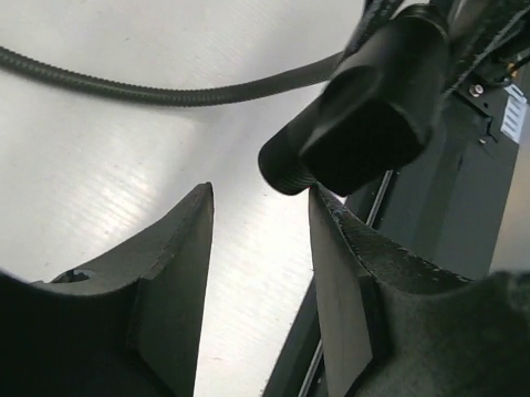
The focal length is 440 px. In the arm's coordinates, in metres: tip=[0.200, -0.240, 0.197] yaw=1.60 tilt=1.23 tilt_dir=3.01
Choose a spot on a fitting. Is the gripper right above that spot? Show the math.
Fitting: at (374, 98)
Spot straight below the gripper: (262, 194)
Offset right in the picture: about -0.010 m (measured in the arm's xy plane; from this camera angle, the point appears right of the landing spot)
Offset up in the picture: about 0.003 m
Picture right, in the arm's axes = (cos(yaw), sin(yaw)) = (cos(1.60), sin(1.60)) = (-0.029, 1.000)
Picture up, in the arm's axes = (-sin(yaw), cos(yaw)) = (-1.000, -0.029)
Move = offset right * picture right + offset up * picture up = -0.010 * (-0.029, 1.000) + 0.003 * (-1.000, -0.029) = (-0.003, -0.010) m
Goal = tip + move = (0.200, -0.240) + (-0.003, -0.010) = (0.197, -0.250) m
Length of the move = sqrt((-0.003)^2 + (-0.010)^2) = 0.010 m
Lined up (within 0.02 m)? 0.010 < 0.02, so yes
